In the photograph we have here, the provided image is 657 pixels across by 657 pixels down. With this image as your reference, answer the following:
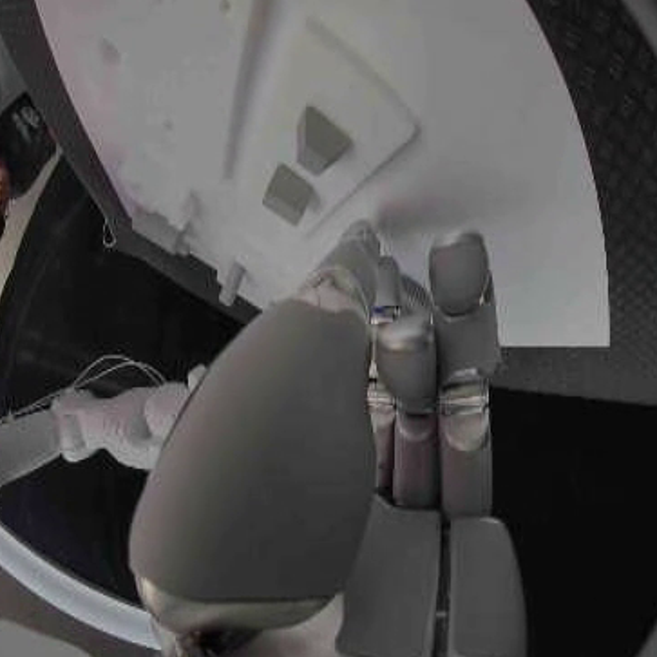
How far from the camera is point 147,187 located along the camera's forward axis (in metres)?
0.162

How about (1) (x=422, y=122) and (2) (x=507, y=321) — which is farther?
(2) (x=507, y=321)

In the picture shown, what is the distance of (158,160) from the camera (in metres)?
0.140

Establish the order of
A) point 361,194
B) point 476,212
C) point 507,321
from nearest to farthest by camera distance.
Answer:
point 476,212, point 361,194, point 507,321

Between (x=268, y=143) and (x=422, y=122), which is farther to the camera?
(x=268, y=143)

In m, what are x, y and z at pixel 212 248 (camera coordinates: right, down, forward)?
(-0.133, -0.075, 0.255)

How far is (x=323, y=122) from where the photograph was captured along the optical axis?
3.29 inches

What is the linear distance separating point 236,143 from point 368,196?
0.258 ft

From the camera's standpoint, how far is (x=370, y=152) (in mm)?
90

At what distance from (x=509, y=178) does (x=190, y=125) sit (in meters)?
0.158

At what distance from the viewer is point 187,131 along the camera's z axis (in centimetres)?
10.8

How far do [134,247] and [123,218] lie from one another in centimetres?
13.4

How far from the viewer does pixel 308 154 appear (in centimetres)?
8.1

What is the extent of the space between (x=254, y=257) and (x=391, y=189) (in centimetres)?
15.6

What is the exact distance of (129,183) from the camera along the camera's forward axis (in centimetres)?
16.1

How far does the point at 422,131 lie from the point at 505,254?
0.229ft

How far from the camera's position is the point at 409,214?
0.120 meters

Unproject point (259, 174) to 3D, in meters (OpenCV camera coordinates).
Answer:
(-0.040, -0.074, 0.131)

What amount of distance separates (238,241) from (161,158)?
0.307 feet

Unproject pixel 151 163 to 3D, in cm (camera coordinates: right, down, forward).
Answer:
(-13.8, -10.8, 14.4)

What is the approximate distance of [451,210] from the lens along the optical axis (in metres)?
0.105

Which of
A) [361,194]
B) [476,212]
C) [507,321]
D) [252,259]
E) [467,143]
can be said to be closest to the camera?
[467,143]

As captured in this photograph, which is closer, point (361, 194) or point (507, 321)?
point (361, 194)
